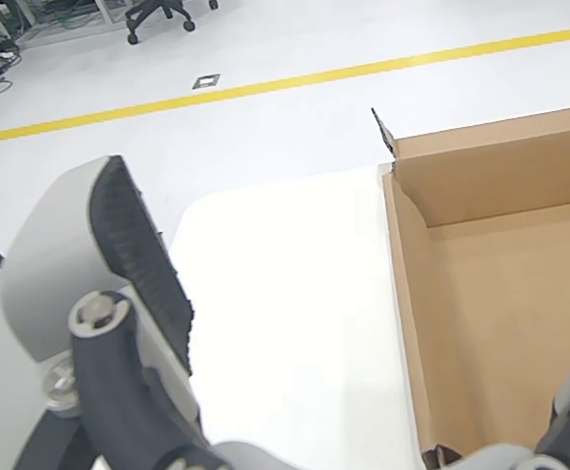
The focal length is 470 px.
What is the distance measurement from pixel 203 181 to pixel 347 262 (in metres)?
1.46

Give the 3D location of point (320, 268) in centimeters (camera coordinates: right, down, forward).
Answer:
(3.1, 2.9, 41.4)

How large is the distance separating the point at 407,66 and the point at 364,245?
1777 mm

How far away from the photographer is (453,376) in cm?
27.2

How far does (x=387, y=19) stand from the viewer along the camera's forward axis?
2341mm

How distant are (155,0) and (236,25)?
689mm

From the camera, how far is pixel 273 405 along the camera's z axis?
0.34 meters

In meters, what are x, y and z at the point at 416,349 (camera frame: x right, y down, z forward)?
(0.069, 0.061, 0.247)

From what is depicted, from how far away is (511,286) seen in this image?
1.082 feet

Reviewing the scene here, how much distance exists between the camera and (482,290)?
13.21 inches

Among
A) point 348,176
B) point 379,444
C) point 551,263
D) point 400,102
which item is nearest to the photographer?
point 379,444

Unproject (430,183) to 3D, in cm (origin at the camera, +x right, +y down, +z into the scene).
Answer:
(12.0, -4.2, 37.6)

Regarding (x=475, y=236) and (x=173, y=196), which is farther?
(x=173, y=196)

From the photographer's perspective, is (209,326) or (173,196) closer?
(209,326)

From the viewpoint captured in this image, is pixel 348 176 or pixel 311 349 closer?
pixel 311 349

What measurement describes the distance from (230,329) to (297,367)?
0.07 meters

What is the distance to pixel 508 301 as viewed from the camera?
32.2 centimetres

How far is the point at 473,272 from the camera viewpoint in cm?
34.9

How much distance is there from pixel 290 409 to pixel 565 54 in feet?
6.45

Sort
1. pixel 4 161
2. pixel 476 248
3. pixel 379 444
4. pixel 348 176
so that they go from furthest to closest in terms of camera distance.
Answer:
pixel 4 161 → pixel 348 176 → pixel 476 248 → pixel 379 444

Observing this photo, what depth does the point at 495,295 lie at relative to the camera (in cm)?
32.8

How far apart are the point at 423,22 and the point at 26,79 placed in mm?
2440

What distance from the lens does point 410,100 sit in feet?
5.86
